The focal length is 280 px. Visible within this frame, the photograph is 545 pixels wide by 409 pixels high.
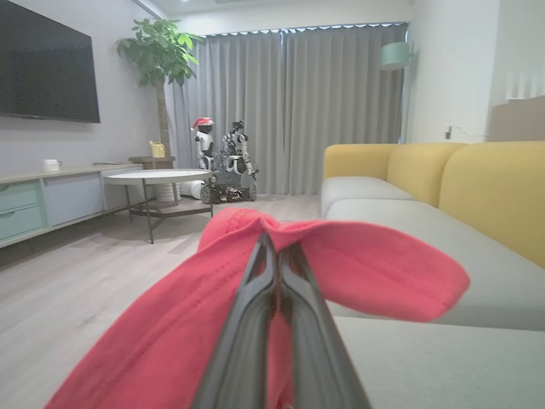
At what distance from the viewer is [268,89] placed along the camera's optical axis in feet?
12.287

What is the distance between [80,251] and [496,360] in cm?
213.1

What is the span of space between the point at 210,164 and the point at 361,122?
2035 mm

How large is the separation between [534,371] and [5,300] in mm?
1805

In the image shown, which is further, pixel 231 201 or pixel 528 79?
pixel 231 201

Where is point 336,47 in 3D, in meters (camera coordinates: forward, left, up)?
(3.514, -0.801, 1.967)

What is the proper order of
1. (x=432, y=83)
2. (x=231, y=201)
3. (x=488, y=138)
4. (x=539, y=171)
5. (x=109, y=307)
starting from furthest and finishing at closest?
(x=231, y=201)
(x=432, y=83)
(x=488, y=138)
(x=109, y=307)
(x=539, y=171)

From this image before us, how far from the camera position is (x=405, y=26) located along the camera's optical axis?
3339mm

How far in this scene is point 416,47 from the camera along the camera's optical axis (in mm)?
2975

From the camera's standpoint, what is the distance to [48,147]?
6.976ft

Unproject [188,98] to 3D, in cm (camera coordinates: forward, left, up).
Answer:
(397.2, 117.9, 149.4)

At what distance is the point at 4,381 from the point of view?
2.494 ft

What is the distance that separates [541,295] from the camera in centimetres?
56.1

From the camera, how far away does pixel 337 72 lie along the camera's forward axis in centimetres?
356.0

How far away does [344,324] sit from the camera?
1.478 ft

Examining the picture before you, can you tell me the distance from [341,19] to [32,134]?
3.427 m

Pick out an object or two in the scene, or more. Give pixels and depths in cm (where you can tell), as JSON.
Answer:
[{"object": "red cloth", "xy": [367, 267]}, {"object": "round table", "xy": [155, 177], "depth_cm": 189.1}]

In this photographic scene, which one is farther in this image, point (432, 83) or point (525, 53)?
point (432, 83)
